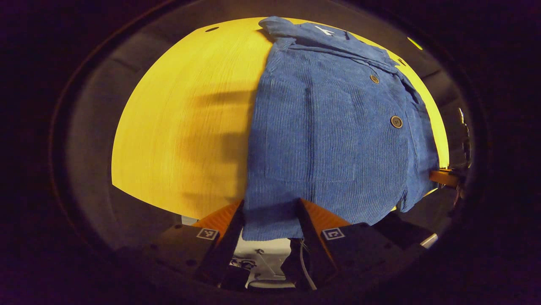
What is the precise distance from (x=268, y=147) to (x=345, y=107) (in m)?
0.13

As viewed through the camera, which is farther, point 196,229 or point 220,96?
point 220,96

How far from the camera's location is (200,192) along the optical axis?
14.9 cm

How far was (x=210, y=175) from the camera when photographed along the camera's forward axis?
0.491ft

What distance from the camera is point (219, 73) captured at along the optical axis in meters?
0.16

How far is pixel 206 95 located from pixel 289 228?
0.734ft

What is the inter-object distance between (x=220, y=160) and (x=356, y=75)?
269 millimetres

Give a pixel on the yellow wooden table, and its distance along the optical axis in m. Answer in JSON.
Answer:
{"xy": [181, 127], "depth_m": 0.152}

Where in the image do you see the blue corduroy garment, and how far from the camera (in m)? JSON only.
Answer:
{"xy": [329, 140], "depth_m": 0.149}

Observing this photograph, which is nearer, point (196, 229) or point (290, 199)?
point (196, 229)

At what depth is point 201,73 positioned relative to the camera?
15.9 centimetres

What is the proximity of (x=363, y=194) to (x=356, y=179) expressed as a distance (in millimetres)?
28

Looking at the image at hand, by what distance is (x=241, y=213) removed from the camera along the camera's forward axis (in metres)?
0.13

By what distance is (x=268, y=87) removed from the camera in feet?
0.49

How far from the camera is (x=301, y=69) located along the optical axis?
0.15m

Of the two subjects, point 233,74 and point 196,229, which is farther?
point 233,74

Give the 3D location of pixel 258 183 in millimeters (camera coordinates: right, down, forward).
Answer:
(-13, 34, 141)

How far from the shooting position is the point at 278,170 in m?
0.14

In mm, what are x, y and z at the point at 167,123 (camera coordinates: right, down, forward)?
(-151, -55, 152)
